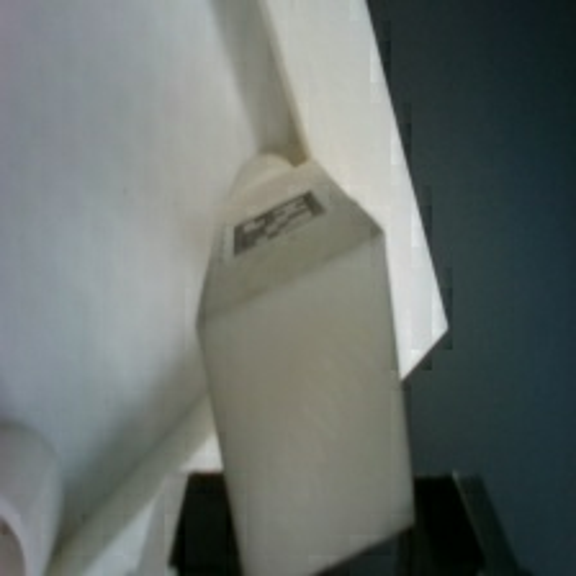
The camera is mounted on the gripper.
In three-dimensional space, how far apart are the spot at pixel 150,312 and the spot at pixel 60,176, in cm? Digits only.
4.0
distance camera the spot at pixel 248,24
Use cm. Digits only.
14.4
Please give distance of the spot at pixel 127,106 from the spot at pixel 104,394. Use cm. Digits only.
6.2
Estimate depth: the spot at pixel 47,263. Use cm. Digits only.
14.7
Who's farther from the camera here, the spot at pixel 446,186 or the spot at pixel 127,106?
spot at pixel 446,186
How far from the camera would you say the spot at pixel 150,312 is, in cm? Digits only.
15.4
